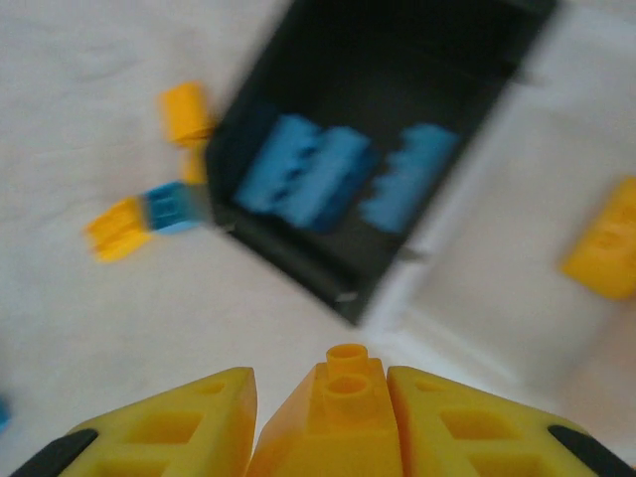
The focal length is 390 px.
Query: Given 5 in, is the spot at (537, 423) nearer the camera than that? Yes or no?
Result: Yes.
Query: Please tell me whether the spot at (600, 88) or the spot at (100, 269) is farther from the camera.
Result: The spot at (100, 269).
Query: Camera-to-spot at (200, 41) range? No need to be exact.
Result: 12 in.
